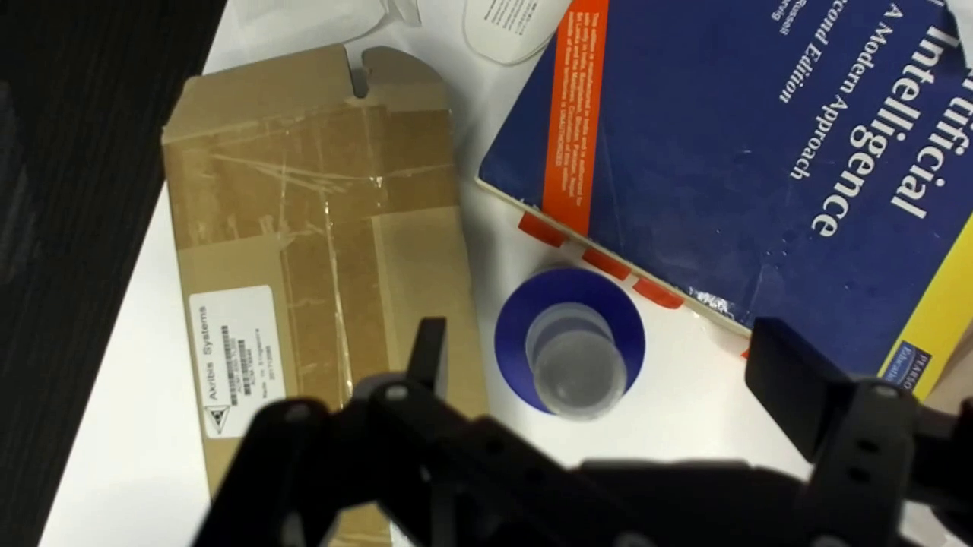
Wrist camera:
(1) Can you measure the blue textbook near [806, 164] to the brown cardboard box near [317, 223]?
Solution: 24.0 cm
